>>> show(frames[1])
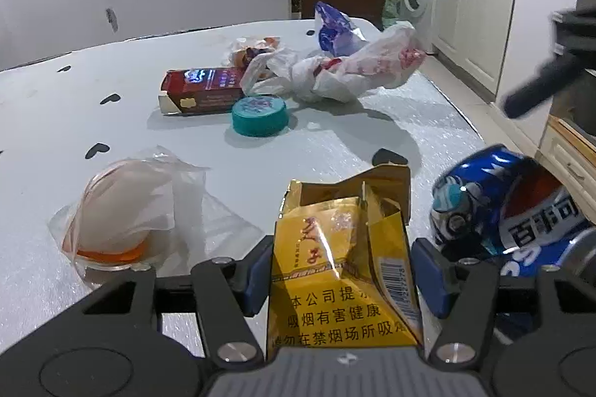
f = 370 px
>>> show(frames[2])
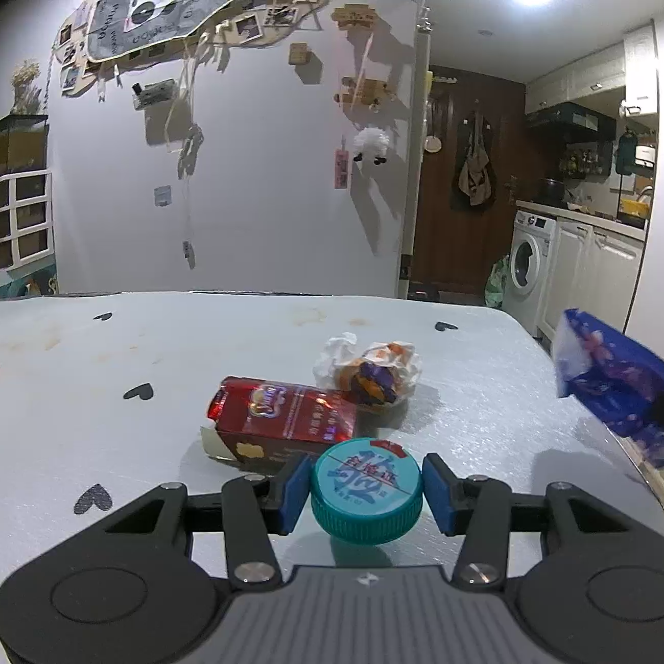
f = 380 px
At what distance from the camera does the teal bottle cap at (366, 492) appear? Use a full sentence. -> The teal bottle cap at (366, 492) sits 12.6 centimetres from the camera.
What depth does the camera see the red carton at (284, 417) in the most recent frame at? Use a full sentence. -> As far as I can tell, the red carton at (284, 417) in the most recent frame is 21.0 centimetres from the camera.
